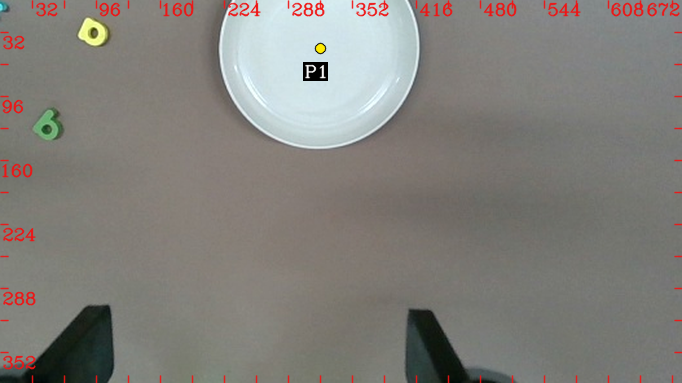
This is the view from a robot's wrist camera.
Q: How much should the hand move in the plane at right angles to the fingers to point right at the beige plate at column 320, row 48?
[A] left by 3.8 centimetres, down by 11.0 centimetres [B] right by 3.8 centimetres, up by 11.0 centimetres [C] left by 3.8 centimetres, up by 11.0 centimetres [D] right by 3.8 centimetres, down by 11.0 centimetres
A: [B] right by 3.8 centimetres, up by 11.0 centimetres
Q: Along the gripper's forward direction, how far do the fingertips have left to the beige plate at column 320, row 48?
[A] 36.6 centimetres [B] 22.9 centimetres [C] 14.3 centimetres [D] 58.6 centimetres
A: [A] 36.6 centimetres
